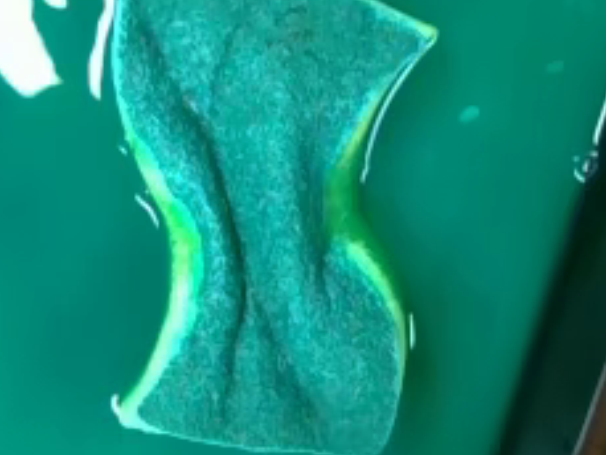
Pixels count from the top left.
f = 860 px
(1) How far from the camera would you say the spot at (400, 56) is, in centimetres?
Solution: 19.2 centimetres
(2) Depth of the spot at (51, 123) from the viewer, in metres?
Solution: 0.223 metres
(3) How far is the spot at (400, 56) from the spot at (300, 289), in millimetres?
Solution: 57 millimetres
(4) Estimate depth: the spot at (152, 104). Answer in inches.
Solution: 7.6 inches
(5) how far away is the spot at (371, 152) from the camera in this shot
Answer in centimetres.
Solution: 22.4 centimetres
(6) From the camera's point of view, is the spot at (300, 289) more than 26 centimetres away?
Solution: nope
